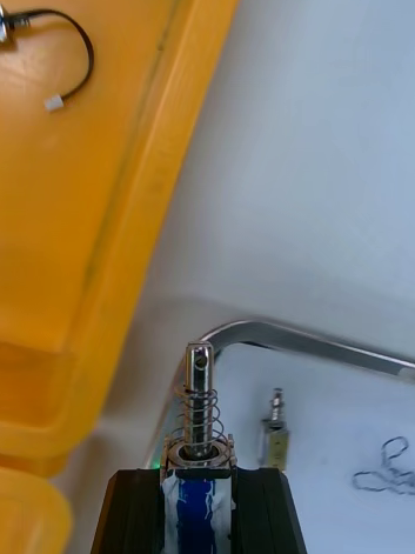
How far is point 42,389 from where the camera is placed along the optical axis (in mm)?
224

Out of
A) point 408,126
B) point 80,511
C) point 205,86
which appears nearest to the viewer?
point 205,86

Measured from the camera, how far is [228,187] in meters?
0.254

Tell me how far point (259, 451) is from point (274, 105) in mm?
209

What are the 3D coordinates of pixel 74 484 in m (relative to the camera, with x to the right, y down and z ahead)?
(-0.081, 0.127, 0.284)

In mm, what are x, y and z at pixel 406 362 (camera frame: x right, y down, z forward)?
(127, 55, 297)

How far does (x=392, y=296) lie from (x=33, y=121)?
0.754 ft

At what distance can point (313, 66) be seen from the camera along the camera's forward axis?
245 millimetres

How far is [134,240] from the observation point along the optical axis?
18.4 cm

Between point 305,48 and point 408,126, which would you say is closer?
point 305,48

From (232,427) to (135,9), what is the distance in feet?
0.782

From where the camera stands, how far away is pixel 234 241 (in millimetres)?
262

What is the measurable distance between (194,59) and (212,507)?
0.490 feet

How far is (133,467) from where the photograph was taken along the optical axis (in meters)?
0.287

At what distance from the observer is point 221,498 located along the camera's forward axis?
9.4cm

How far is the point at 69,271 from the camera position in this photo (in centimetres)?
24.7

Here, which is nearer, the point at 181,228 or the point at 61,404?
the point at 61,404

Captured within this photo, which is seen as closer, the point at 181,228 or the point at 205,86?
the point at 205,86

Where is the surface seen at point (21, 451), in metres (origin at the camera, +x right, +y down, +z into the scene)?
(-0.080, 0.075, 0.198)

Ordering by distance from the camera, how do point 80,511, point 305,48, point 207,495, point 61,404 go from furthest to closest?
point 80,511
point 305,48
point 61,404
point 207,495

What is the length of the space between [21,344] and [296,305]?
0.522 feet

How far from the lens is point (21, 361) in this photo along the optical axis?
0.240m

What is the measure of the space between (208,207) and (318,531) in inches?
9.28
